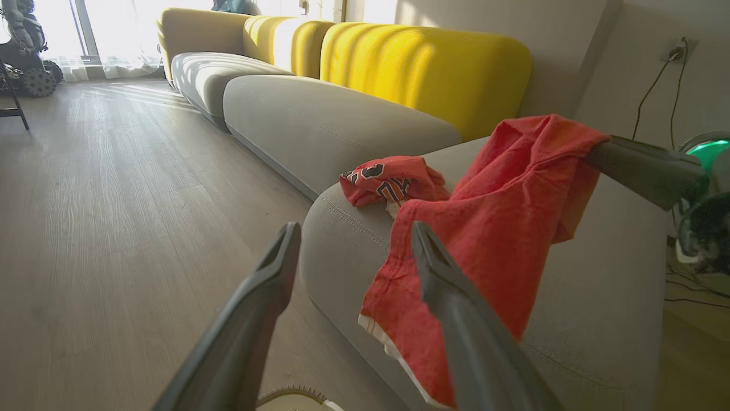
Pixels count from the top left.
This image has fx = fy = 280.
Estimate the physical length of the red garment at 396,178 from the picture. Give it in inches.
approximately 6.7 inches

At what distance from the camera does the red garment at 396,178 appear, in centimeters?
approximately 42.5 centimeters

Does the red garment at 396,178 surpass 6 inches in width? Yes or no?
no

